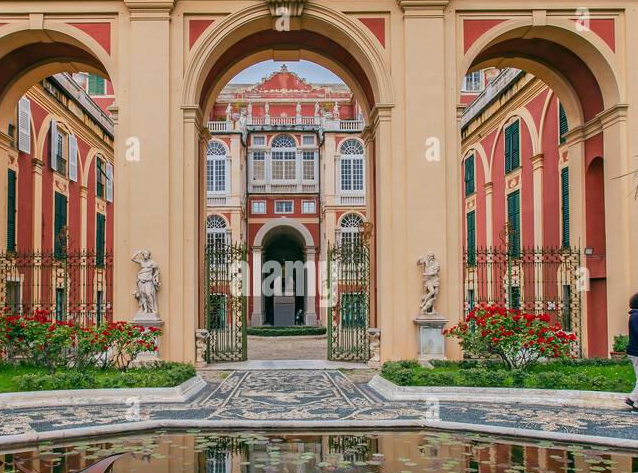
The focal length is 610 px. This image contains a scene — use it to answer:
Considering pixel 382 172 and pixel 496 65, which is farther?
pixel 496 65

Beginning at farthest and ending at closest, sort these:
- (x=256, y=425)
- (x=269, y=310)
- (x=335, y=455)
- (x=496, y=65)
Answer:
1. (x=269, y=310)
2. (x=496, y=65)
3. (x=256, y=425)
4. (x=335, y=455)

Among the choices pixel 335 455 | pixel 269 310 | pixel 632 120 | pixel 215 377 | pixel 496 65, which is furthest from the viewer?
pixel 269 310

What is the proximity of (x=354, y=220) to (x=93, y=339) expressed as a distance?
28.1m

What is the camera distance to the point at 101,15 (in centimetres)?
1452

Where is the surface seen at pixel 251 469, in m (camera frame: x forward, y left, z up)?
(4.76, 0.55, -1.91)

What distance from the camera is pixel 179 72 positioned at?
14299 mm

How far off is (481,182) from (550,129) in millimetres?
6594

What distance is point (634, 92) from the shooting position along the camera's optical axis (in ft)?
48.3

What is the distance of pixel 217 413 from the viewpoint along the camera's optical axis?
7.62 metres

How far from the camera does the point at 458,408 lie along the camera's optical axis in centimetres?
836

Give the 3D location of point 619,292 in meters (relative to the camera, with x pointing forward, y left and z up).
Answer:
(14.03, -6.67, -1.34)

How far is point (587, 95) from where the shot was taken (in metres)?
16.3

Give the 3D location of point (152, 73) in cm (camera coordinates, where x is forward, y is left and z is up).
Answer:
(1407, 373, 351)

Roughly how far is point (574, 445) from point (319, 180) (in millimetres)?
33634

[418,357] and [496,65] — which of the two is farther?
[496,65]

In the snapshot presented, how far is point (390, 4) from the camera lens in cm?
1477

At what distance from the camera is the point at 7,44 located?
14572mm

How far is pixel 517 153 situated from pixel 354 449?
18.7m

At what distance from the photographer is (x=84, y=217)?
2434cm

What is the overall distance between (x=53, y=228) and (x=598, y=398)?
1781cm

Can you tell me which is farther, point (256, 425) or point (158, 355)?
point (158, 355)

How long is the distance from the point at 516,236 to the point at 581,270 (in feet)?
18.2
